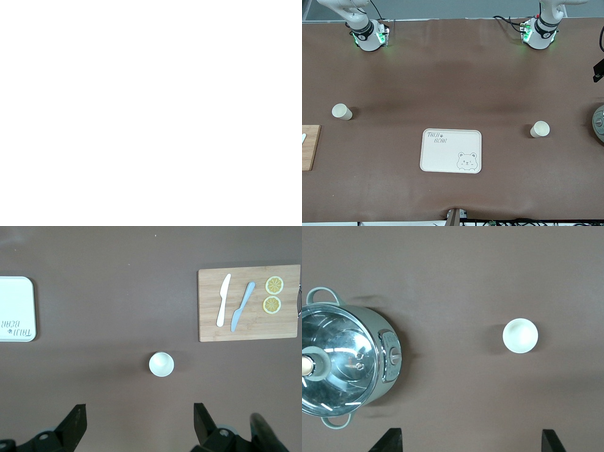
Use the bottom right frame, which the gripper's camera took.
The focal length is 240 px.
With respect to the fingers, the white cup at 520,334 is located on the right.
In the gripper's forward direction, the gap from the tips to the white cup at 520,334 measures 405 millimeters.
